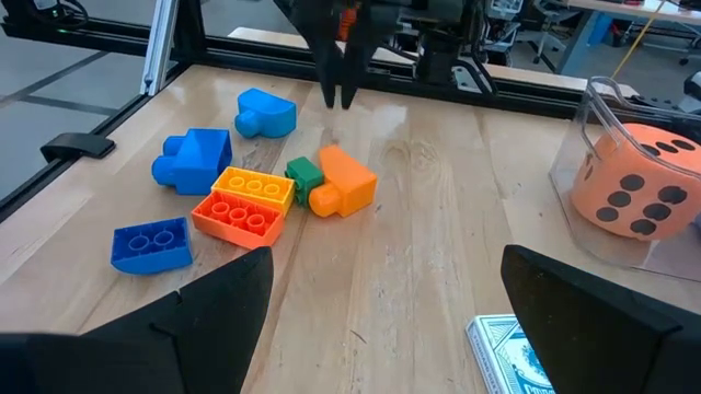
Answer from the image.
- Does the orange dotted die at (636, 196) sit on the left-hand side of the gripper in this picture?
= No
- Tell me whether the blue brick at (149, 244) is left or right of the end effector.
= left
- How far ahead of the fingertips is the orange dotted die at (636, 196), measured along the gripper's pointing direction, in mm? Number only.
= 187
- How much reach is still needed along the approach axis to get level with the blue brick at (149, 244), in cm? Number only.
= 12.5
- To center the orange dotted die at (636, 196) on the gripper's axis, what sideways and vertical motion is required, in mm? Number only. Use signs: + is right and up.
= (234, -48)
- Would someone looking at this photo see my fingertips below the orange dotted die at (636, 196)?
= Yes
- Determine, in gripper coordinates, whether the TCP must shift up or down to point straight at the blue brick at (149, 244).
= down
